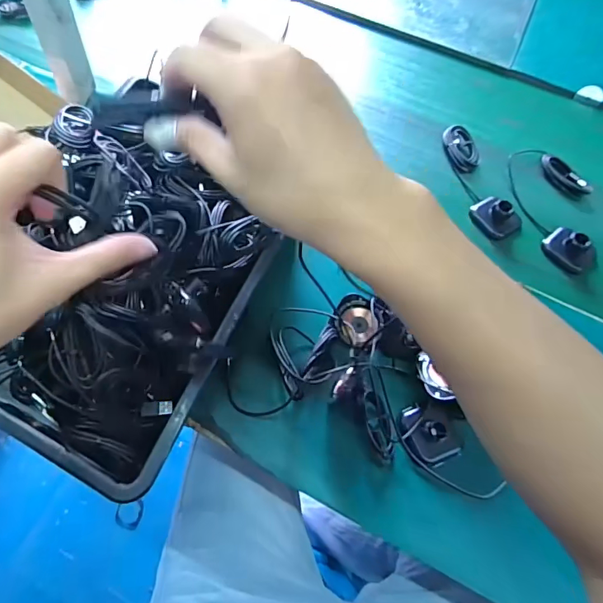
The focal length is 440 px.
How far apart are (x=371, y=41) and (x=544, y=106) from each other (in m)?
0.300

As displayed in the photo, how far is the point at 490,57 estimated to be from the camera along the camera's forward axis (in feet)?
2.503

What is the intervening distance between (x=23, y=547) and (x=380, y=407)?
1.023 m

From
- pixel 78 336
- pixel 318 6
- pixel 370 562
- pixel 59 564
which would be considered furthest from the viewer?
pixel 59 564

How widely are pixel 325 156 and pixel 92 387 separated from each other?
29.8cm

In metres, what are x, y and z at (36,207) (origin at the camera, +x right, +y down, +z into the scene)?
(-0.141, -0.050, 0.216)

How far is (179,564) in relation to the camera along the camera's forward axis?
0.545 metres

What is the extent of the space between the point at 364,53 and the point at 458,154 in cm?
24.3

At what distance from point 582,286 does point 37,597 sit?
4.072 feet

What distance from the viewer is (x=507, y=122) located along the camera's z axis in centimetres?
69.0

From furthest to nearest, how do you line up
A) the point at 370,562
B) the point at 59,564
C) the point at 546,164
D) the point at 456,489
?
the point at 59,564, the point at 370,562, the point at 546,164, the point at 456,489

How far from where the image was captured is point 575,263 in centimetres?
62.1

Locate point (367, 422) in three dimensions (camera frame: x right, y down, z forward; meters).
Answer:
(0.065, 0.123, 0.493)

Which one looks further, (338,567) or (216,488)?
(338,567)

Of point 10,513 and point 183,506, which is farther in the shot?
point 10,513

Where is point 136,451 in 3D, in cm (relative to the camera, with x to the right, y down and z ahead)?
(-14.2, 12.5, 38.0)

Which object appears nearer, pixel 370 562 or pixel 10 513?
pixel 370 562

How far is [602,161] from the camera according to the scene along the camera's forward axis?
2.288ft

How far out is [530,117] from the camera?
2.325 feet

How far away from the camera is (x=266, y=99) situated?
0.167 metres

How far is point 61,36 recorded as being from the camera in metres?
0.485

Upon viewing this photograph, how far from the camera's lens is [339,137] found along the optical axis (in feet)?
0.599

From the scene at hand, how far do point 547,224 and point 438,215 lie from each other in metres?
0.529
